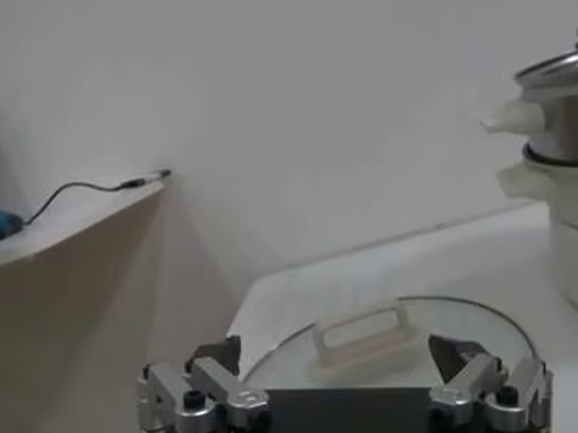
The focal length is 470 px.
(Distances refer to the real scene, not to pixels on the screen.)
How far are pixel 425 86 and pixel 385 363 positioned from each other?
447 millimetres

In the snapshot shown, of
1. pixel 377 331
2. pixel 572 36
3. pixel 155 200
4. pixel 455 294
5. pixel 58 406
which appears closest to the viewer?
pixel 377 331

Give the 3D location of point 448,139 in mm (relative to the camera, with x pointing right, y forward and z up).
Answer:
(245, 718, 118)

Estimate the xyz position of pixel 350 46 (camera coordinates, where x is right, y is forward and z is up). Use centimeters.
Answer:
(9.2, 70.3, 25.1)

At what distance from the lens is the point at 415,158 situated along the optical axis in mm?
733

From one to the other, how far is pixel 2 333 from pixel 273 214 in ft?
1.929

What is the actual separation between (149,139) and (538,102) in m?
0.594

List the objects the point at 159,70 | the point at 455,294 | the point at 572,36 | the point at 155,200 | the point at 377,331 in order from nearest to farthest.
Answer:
the point at 377,331
the point at 455,294
the point at 572,36
the point at 159,70
the point at 155,200

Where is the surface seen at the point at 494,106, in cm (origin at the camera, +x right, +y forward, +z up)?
(30.8, 69.7, 16.4)

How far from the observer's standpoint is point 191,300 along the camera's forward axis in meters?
0.850

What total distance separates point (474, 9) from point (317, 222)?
0.392m

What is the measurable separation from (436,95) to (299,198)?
26.6cm

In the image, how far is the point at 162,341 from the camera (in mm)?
878

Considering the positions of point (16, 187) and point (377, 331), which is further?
point (16, 187)

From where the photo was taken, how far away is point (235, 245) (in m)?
0.813

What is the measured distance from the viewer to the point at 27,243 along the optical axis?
518 millimetres

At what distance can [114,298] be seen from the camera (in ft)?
2.852

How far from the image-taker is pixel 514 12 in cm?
65.9

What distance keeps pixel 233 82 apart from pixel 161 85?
0.380ft

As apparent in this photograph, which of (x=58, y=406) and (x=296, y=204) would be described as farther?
(x=58, y=406)

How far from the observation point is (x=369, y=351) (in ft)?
1.383

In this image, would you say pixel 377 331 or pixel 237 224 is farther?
pixel 237 224

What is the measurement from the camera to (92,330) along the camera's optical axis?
89.1 cm
